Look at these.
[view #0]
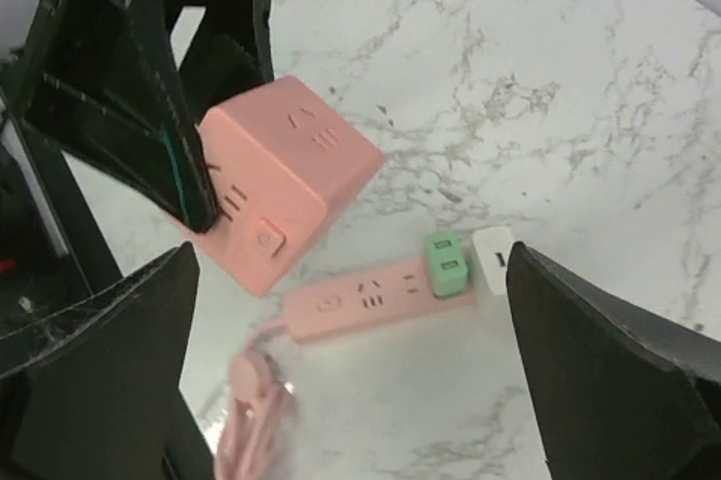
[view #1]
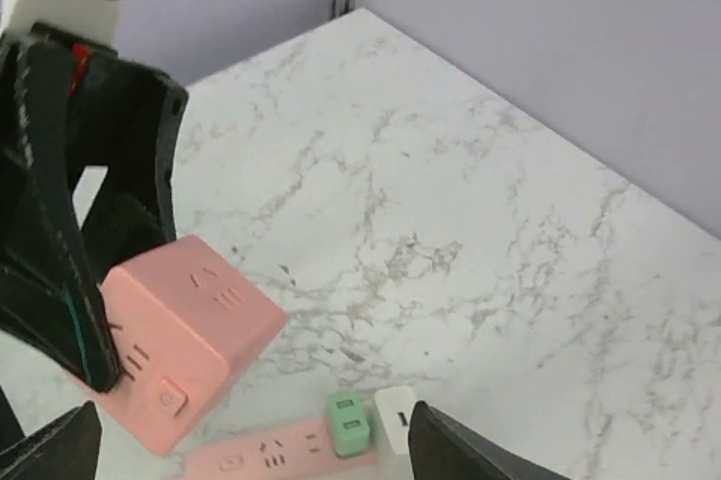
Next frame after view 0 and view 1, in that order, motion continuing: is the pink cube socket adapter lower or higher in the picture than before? lower
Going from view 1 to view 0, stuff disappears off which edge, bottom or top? top
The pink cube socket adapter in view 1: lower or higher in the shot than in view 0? lower
